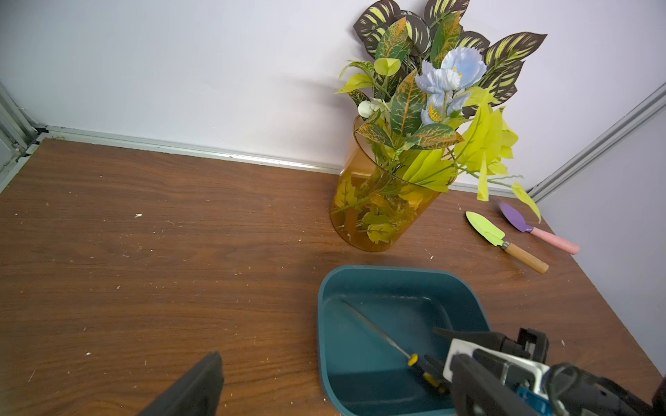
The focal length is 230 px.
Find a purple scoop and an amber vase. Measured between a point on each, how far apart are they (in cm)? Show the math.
Purple scoop: at (512, 214), depth ~ 61.8 cm
Amber vase: at (378, 204), depth ~ 36.1 cm
Gap in the image plane ~ 40.4 cm
Depth gap = 61.8 - 36.1 = 25.7 cm
Total distance = sqrt(gap in the image plane**2 + depth gap**2) = sqrt(40.4**2 + 25.7**2) = 47.9 cm
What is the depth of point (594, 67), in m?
0.453
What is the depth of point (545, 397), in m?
0.191
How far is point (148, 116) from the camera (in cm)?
40.7
